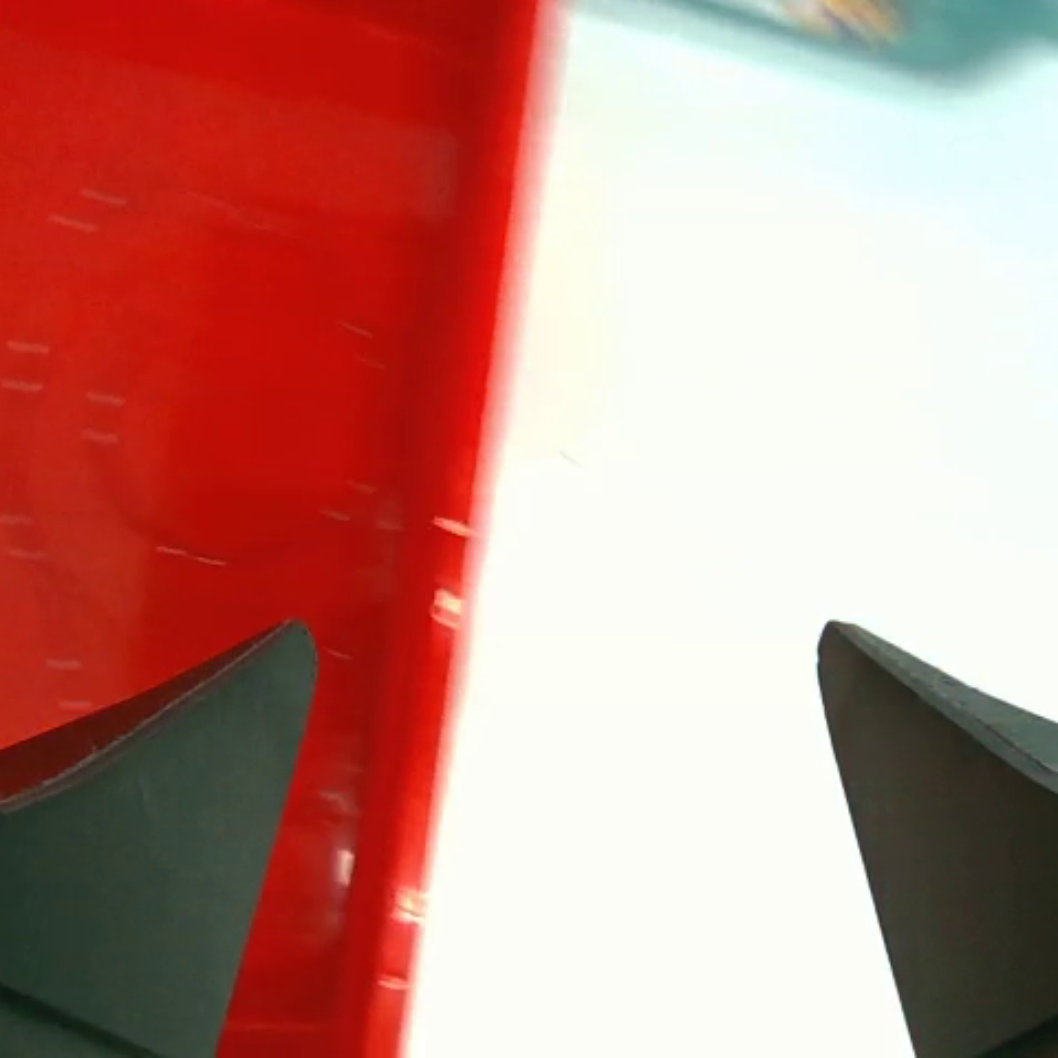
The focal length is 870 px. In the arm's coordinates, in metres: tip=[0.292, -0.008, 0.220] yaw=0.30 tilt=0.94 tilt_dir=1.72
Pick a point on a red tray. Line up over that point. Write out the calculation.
Red tray: pixel (181, 241)
Going straight down, the gripper lands at: (469, 605)
Offset right in the image ~ -0.108 m
Offset up in the image ~ 0.137 m
Image right, in the arm's axes = (cos(yaw), sin(yaw)) = (cos(0.30), sin(0.30)) = (0.955, 0.296)
Image up, in the arm's axes = (-sin(yaw), cos(yaw)) = (-0.296, 0.955)
Move = offset right * image right + offset up * image up = -0.108 * (0.955, 0.296) + 0.137 * (-0.296, 0.955) = (-0.144, 0.099) m
Target = tip + move = (0.292, -0.008) + (-0.144, 0.099) = (0.148, 0.091) m
Distance to move = sqrt((-0.144)**2 + 0.099**2) = 0.175 m
Lined up already (within 0.02 m)? 0.175 >= 0.02, so no
